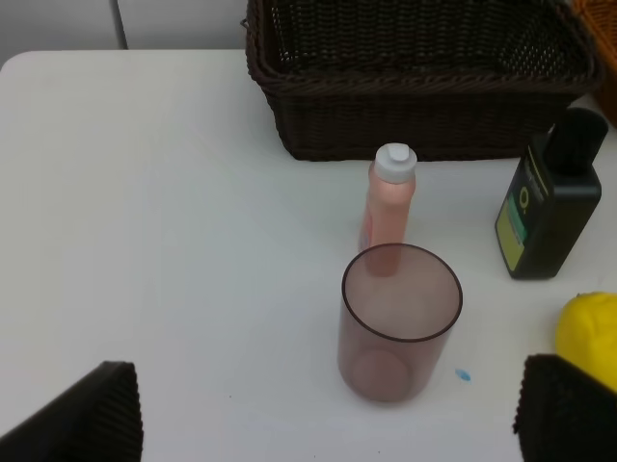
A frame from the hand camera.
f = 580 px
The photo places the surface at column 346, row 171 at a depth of 558 mm.
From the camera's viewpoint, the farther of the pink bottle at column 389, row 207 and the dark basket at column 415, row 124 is the dark basket.
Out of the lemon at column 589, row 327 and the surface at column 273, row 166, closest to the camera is the lemon at column 589, row 327.
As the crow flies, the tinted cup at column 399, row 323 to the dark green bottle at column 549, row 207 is 132 mm.
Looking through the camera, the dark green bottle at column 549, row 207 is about 401 mm away.
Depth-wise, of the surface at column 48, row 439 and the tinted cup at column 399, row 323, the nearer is the surface at column 48, row 439.
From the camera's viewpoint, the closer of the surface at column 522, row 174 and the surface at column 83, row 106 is the surface at column 522, row 174.
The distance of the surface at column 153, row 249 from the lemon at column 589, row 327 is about 332 mm.
